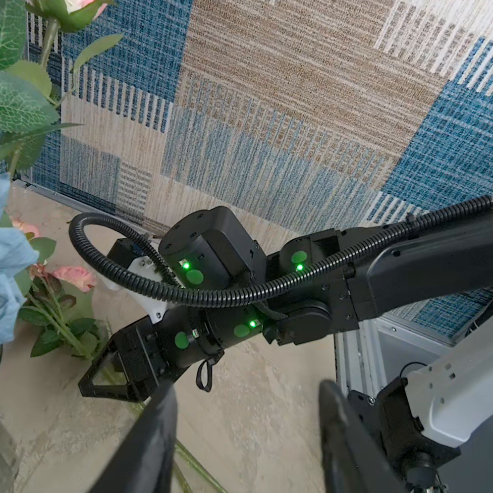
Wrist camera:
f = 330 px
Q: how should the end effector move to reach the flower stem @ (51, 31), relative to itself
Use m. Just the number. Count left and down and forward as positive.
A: (+0.138, -0.087, +0.199)
